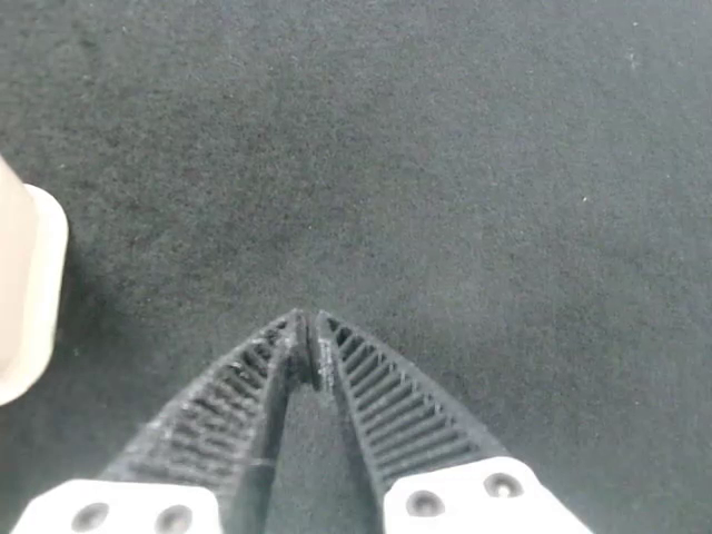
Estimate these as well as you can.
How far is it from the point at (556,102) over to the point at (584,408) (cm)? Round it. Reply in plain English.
I get 13 cm.
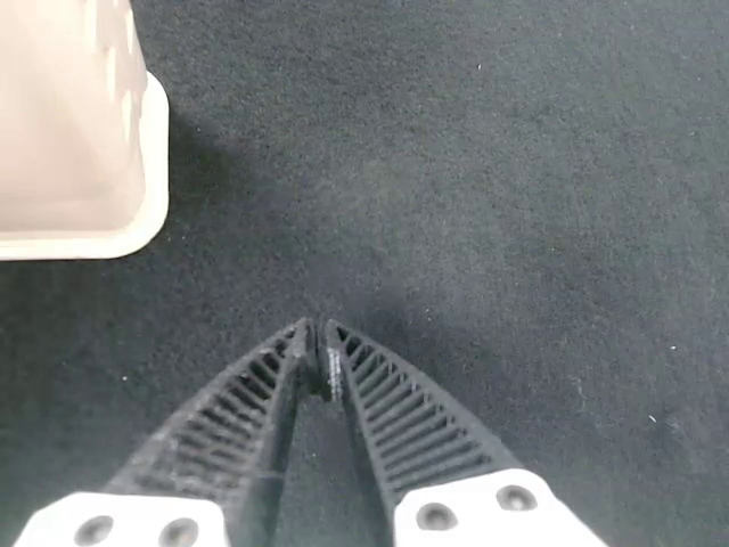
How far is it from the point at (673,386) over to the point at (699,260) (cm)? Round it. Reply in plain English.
I get 5 cm.
